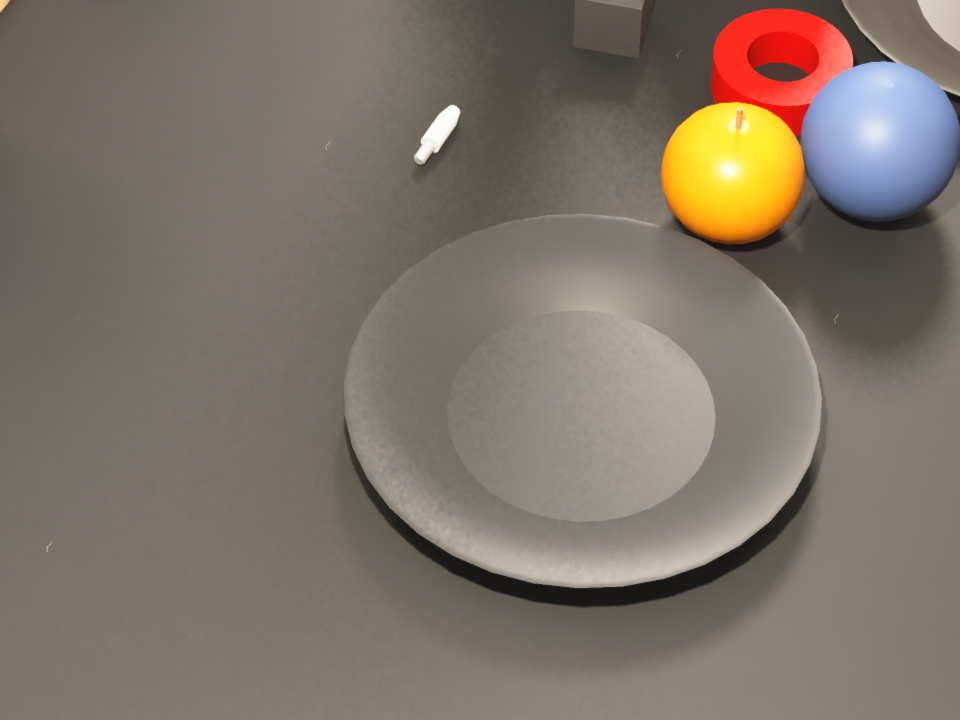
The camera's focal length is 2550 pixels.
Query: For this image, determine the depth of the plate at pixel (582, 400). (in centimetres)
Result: 102 centimeters
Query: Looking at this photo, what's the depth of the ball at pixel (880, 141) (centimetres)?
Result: 104 centimeters
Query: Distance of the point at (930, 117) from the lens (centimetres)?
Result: 104 centimeters
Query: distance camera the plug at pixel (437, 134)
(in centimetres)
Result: 111 centimeters
